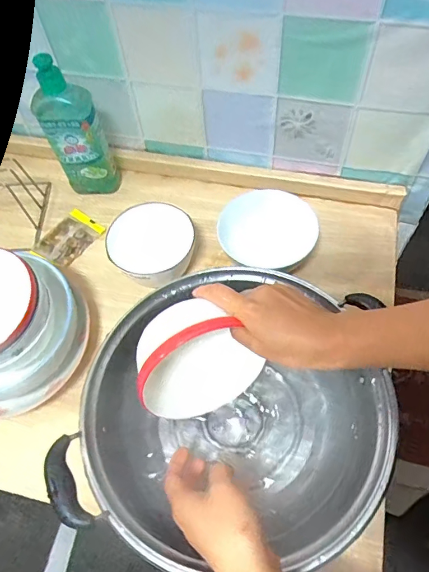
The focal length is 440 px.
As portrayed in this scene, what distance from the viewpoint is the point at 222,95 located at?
57.4cm

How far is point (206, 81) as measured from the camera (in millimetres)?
563

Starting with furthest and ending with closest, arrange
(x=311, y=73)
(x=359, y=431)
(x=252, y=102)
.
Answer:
1. (x=252, y=102)
2. (x=311, y=73)
3. (x=359, y=431)

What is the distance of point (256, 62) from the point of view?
0.526 metres

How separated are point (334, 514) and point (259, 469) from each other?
0.076 m

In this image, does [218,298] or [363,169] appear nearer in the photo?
[218,298]

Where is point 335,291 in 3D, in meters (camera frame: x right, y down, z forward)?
(0.157, 0.007, 0.577)

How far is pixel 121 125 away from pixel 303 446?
19.58 inches

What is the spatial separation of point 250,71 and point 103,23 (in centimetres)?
18.3

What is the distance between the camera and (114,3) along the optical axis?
0.506 metres

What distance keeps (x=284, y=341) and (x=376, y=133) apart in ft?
1.101

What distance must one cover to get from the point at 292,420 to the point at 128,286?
0.921 ft

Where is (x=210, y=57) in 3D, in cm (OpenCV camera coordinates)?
(-0.4, -27.5, 53.4)

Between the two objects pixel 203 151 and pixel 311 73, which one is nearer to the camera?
pixel 311 73

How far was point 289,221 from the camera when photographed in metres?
0.564

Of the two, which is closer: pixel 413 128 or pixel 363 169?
pixel 413 128

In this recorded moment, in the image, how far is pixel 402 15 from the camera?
443 millimetres

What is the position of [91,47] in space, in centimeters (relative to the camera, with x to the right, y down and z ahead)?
(-15.5, -29.9, 55.7)

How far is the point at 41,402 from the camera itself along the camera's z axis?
0.522m

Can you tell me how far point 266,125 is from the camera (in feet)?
1.937

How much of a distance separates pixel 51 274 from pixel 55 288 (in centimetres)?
1.8

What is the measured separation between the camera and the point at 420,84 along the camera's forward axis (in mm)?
498

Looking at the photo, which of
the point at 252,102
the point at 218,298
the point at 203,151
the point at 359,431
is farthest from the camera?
the point at 203,151
